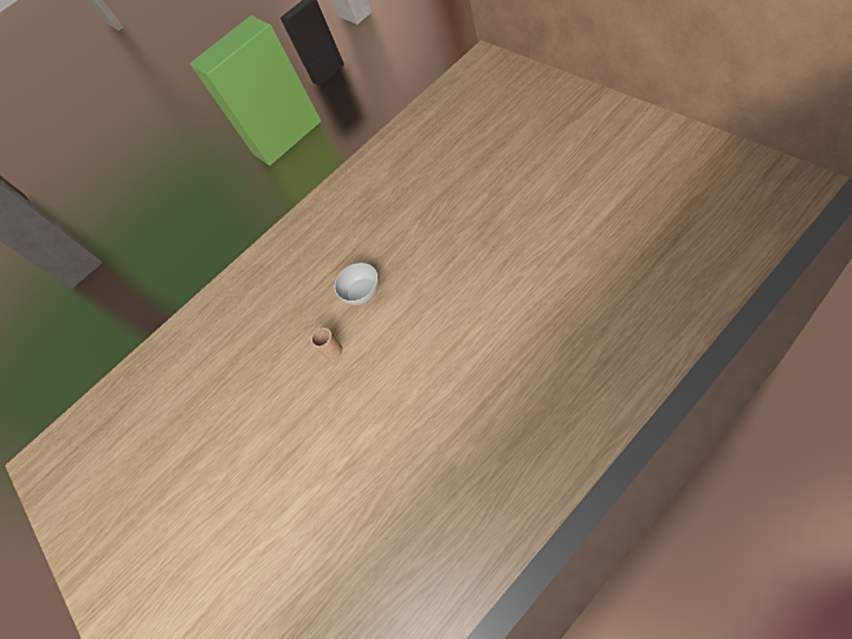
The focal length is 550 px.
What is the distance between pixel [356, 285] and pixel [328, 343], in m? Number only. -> 0.152
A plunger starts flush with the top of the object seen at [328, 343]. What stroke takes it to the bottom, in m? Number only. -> 0.047
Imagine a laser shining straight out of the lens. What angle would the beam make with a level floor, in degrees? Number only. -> 57
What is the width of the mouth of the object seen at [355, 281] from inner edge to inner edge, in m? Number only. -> 0.079
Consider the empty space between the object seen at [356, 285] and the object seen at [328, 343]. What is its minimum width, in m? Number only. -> 0.066
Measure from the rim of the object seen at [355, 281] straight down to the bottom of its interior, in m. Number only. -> 0.031
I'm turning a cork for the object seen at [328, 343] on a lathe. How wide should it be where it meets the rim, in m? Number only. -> 0.031
